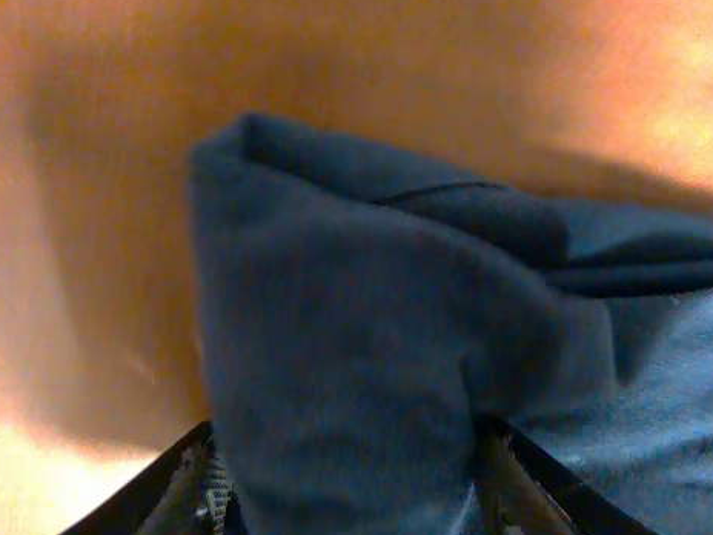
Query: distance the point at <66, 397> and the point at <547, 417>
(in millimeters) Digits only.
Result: 91
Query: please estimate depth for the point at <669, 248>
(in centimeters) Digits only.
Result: 9.8
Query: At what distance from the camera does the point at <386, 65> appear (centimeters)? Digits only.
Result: 8.2
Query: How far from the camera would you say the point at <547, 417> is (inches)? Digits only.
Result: 3.9
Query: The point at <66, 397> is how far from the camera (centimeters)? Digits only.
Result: 8.9
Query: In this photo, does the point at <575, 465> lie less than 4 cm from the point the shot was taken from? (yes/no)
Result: no
